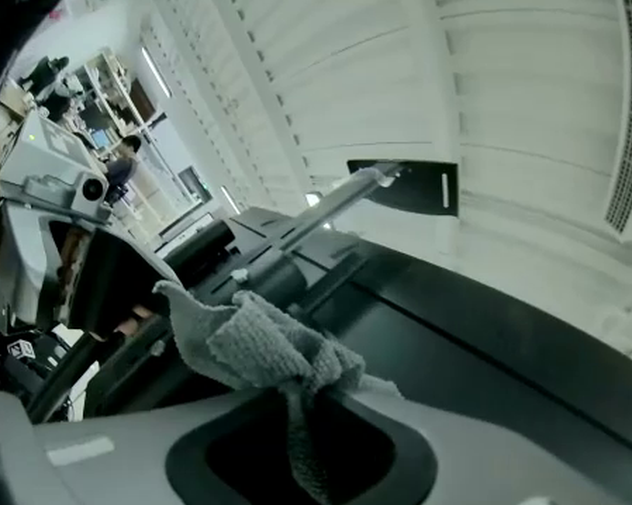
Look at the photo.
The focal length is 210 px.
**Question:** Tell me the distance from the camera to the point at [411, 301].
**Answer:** 26.1 centimeters

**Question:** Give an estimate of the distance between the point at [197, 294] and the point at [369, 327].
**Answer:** 23.1 centimeters

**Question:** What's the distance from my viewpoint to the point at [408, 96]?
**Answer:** 116.9 centimeters

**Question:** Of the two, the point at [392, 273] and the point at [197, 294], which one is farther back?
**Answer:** the point at [392, 273]

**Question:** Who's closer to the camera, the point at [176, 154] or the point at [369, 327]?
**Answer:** the point at [369, 327]

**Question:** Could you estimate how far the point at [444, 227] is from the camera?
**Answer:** 144.4 centimeters

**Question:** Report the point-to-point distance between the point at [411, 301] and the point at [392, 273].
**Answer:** 6.6 centimeters

